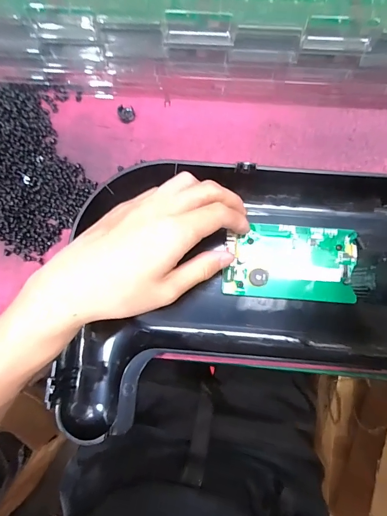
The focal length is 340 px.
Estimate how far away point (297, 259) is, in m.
0.271
